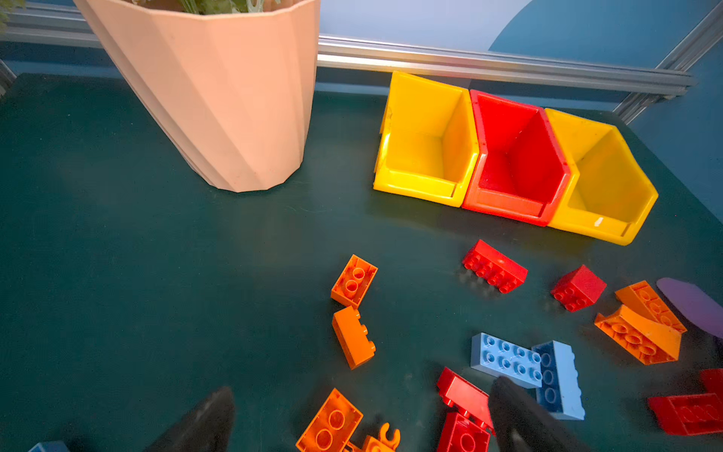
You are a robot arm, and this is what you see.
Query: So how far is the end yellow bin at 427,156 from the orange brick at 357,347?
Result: approximately 0.308 meters
